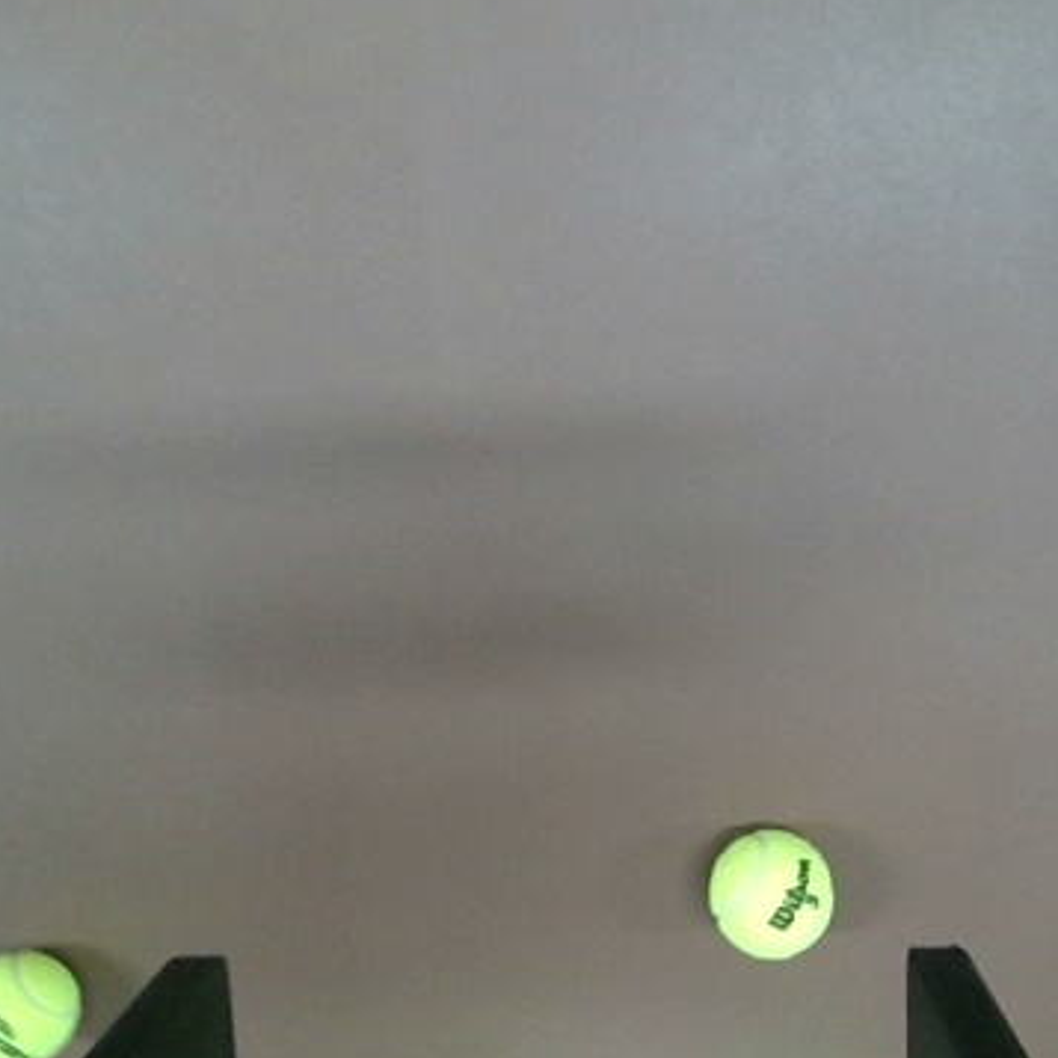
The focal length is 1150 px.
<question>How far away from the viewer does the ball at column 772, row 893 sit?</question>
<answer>Roughly 603 millimetres from the viewpoint.</answer>
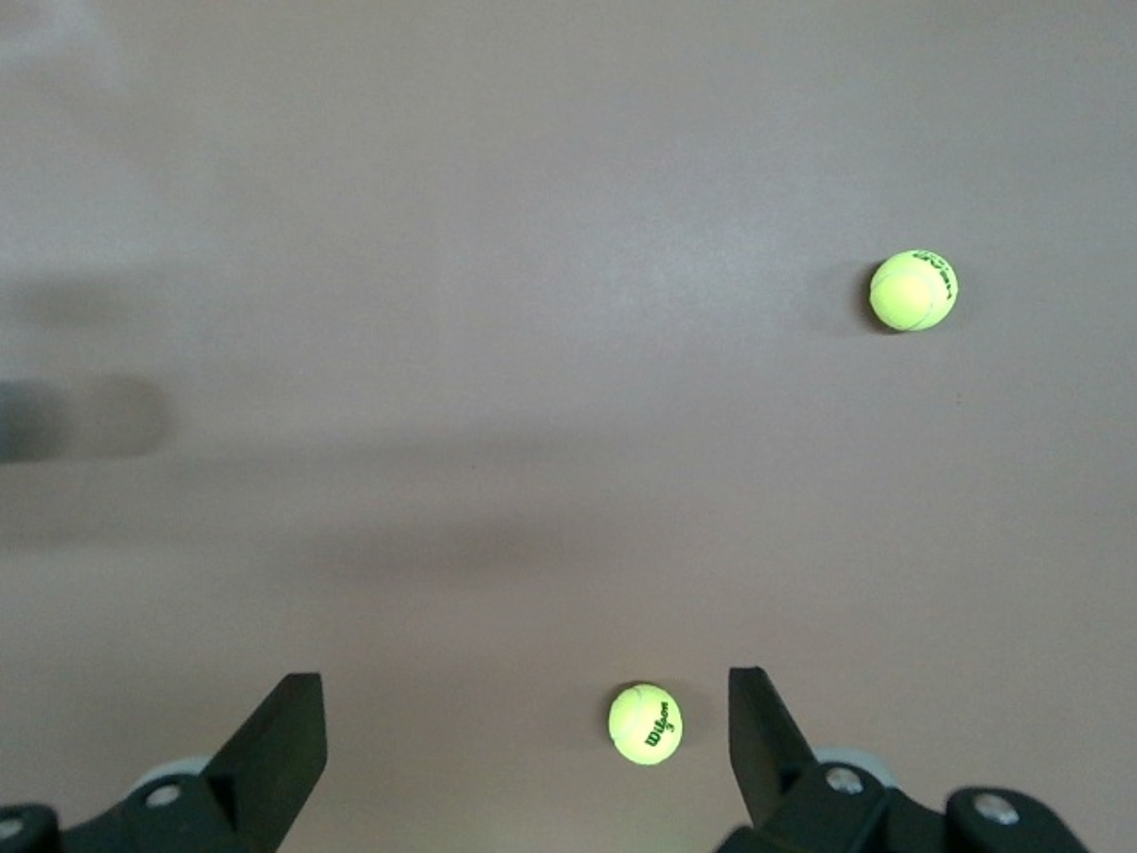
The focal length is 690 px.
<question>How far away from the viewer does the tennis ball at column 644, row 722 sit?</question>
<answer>Roughly 610 millimetres from the viewpoint.</answer>
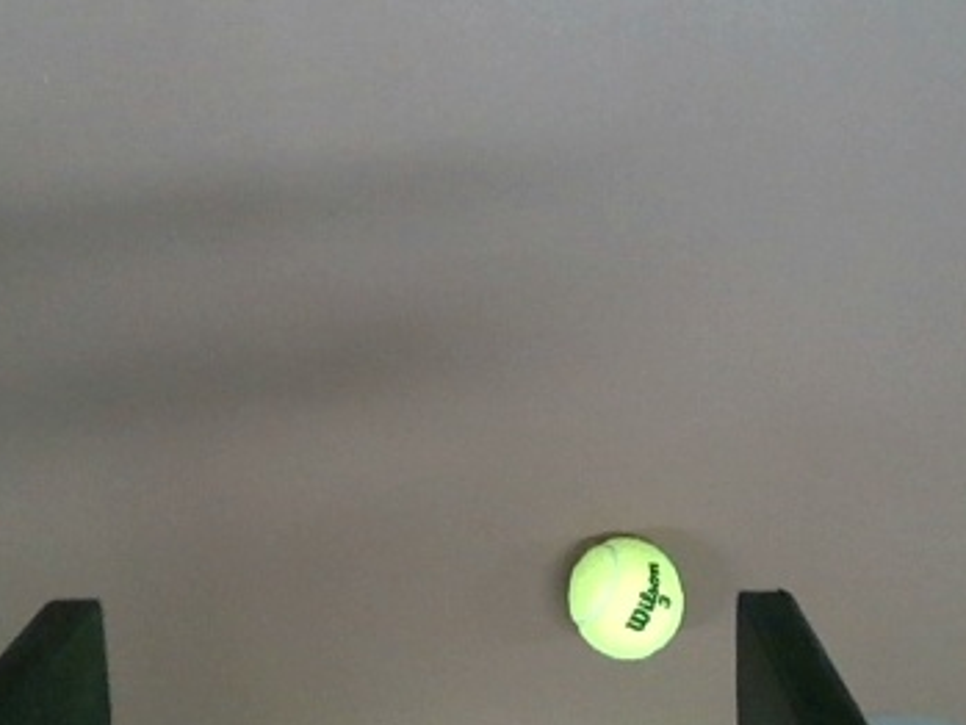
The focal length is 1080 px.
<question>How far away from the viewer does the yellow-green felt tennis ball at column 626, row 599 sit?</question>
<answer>Roughly 609 millimetres from the viewpoint.</answer>
